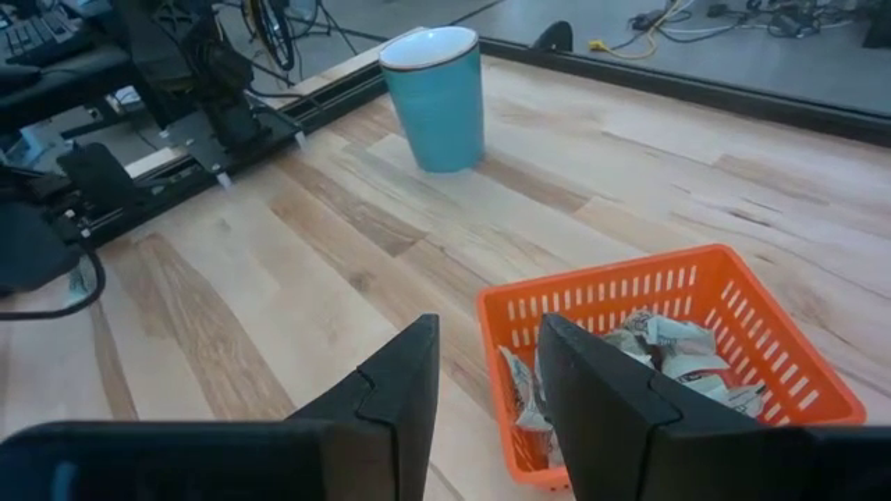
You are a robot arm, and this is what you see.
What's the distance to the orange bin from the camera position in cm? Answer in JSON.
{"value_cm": 28}

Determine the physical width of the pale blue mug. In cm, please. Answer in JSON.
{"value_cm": 9}

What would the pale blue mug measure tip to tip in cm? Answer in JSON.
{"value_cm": 13}

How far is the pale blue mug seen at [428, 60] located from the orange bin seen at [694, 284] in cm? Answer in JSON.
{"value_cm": 28}

